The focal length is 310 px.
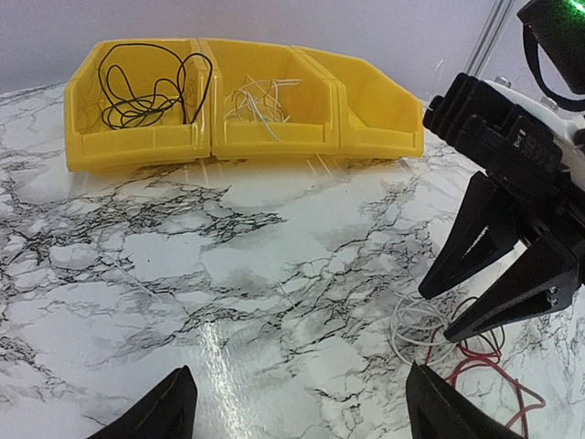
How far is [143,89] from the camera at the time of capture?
318 millimetres

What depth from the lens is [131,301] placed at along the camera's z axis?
6.59 inches

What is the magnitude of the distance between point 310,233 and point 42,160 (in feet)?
0.88

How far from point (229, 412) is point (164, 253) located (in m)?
0.11

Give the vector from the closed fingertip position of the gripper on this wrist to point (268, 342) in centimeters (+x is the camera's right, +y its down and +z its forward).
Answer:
(-1.9, 1.6, 8.1)

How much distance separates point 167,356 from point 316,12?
0.53 metres

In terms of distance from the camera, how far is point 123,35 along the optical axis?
35.1 cm

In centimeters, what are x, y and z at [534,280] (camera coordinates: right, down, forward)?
(10.7, 2.5, 11.0)

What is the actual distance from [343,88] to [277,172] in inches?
4.14

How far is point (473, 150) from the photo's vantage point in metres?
0.08

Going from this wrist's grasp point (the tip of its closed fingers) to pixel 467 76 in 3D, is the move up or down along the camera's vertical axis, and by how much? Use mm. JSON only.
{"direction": "up", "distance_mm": 102}

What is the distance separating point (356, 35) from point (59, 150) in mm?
507

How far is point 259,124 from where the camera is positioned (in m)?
0.25

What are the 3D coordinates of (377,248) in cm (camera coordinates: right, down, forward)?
(6.7, 1.9, 25.2)

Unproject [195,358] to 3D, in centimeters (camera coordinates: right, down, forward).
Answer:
(-5.8, 7.4, 15.6)

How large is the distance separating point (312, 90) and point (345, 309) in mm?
220

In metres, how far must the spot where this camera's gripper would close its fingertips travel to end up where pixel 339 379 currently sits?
0.09

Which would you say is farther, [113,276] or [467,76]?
[113,276]

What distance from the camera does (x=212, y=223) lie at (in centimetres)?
22.7

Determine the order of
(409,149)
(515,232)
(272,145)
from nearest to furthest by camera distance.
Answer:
(515,232) → (272,145) → (409,149)

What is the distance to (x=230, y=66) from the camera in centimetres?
34.2

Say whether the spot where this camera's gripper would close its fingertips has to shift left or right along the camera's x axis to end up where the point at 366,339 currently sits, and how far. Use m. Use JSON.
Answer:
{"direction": "right", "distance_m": 0.044}

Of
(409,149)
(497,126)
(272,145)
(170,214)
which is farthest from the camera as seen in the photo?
(409,149)

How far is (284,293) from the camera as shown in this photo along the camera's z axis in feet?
0.66

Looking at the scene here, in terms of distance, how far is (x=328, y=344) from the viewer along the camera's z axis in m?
0.18
